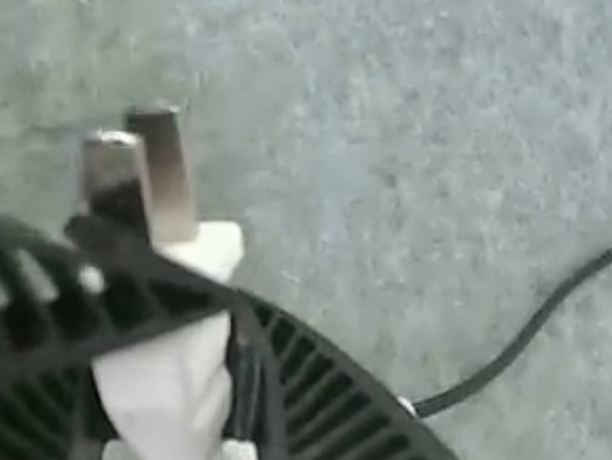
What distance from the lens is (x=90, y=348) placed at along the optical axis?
96mm

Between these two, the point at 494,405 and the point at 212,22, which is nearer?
the point at 212,22

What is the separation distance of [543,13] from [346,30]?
0.262 ft

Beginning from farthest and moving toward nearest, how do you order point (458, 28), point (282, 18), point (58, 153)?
point (458, 28)
point (282, 18)
point (58, 153)

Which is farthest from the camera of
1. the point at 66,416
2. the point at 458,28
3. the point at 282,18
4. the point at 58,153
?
the point at 458,28

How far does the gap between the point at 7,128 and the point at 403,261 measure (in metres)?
0.131

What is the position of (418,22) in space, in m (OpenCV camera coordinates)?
(0.037, -0.068, 0.309)

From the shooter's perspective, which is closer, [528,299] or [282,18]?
[282,18]

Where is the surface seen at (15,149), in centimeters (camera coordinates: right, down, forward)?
(-7.7, -2.1, 25.0)

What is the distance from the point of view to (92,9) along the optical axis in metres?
0.258

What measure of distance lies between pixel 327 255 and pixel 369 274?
0.016 meters

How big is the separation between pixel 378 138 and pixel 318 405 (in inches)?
7.97

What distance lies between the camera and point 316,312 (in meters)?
0.293

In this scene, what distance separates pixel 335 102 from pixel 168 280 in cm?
20.1

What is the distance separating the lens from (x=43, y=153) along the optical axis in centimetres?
25.3

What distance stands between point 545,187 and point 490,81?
0.140 feet

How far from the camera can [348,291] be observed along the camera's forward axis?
0.981 ft

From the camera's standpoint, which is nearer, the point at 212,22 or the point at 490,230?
the point at 212,22

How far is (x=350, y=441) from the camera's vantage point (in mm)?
102

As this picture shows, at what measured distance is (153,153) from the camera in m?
0.103

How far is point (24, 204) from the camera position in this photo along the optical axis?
0.823ft

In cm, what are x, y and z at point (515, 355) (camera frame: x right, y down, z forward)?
(6.9, 4.1, 32.4)

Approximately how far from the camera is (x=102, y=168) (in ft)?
0.321
